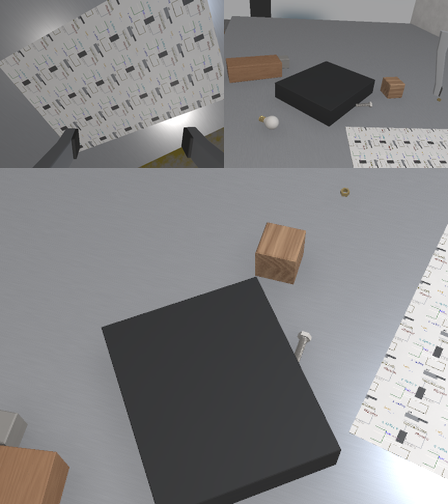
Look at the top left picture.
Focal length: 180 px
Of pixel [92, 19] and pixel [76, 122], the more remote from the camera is pixel [76, 122].
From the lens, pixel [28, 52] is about 25.6 centimeters away.
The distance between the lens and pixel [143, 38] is 23.8 centimeters.
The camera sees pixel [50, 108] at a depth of 30.0 centimeters.
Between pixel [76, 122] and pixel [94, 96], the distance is 6.3 centimeters.
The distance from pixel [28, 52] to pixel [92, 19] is 10.5 centimeters.
